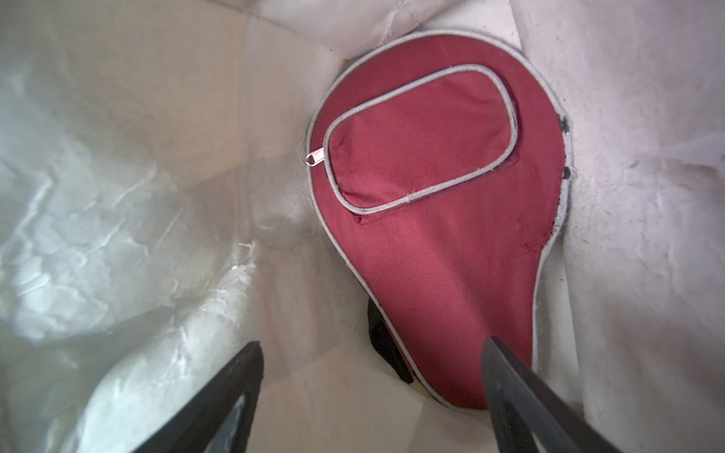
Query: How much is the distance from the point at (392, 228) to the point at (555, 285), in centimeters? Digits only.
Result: 12.9
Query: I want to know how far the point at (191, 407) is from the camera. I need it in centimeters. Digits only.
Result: 7.1
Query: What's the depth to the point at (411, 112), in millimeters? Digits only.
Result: 208
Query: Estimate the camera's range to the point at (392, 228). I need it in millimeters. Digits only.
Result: 214
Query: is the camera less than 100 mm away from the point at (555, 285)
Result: no
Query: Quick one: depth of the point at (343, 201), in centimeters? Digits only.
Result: 22.4
